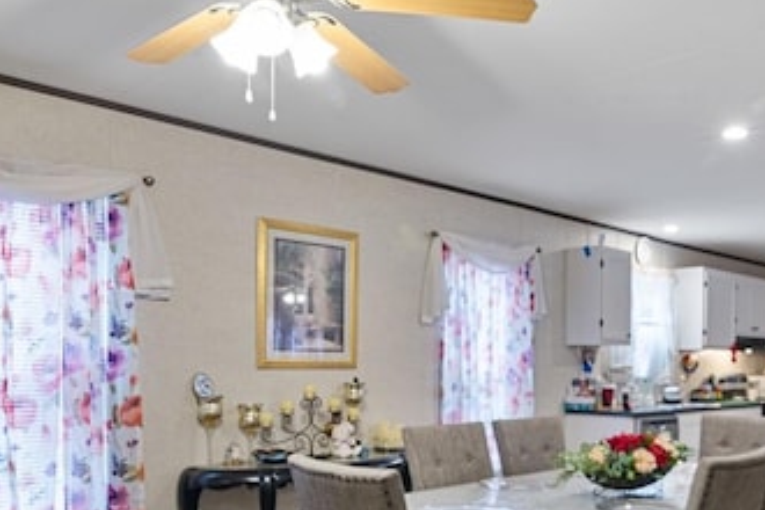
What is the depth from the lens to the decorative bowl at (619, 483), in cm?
284.6
